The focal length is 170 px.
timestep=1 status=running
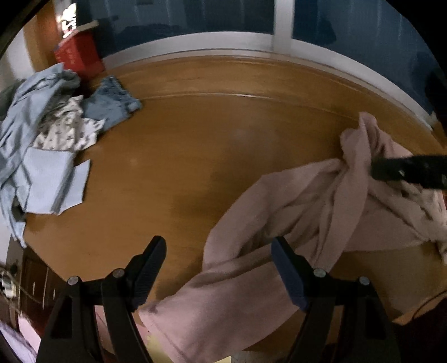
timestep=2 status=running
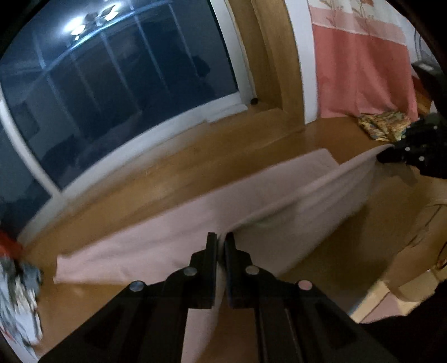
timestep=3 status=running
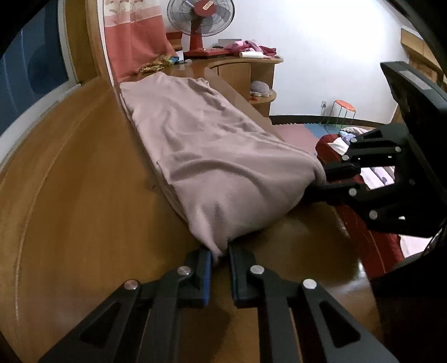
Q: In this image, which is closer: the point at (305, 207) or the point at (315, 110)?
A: The point at (305, 207)
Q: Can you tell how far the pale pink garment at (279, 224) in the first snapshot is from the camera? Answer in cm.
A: Around 16.9 centimeters
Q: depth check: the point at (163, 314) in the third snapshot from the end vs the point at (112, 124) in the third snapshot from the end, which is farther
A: The point at (112, 124) in the third snapshot from the end
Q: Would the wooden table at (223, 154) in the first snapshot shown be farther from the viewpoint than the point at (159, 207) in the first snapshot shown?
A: Yes
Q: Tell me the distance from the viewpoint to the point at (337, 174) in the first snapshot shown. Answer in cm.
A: Around 18.8 centimeters
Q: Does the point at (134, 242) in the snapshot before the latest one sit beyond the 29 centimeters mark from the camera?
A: Yes
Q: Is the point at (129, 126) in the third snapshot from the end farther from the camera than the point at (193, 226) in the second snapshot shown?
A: No
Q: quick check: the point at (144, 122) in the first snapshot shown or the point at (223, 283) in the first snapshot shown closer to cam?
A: The point at (223, 283) in the first snapshot shown
